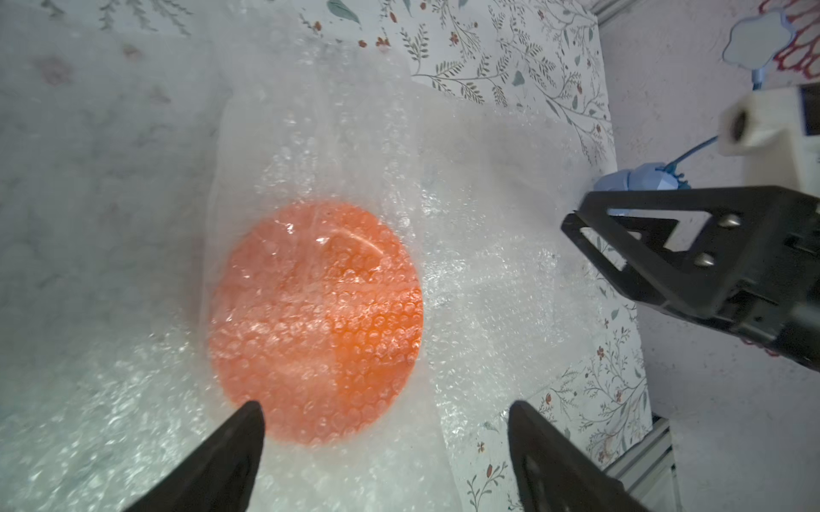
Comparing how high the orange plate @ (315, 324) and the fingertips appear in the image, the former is higher.
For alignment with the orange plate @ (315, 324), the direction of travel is left.
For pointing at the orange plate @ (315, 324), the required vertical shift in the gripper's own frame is down.
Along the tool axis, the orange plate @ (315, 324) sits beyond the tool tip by 9.1 centimeters.
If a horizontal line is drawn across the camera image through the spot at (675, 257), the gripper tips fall below it.
